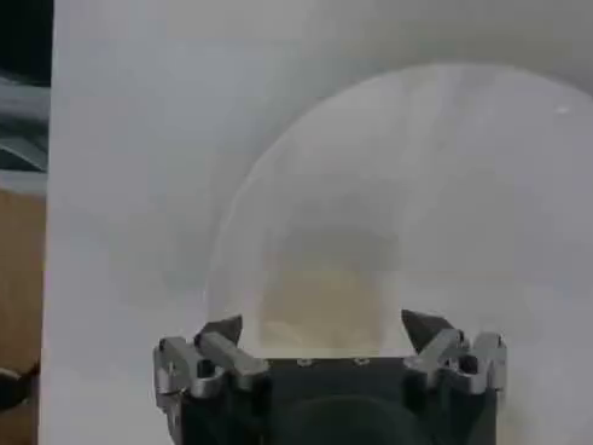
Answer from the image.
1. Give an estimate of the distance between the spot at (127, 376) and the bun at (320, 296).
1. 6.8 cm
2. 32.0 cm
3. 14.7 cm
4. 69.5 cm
3
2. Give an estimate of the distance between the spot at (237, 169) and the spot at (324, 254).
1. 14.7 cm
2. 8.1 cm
2
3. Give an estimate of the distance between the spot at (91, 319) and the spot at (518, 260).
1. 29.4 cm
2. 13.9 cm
1
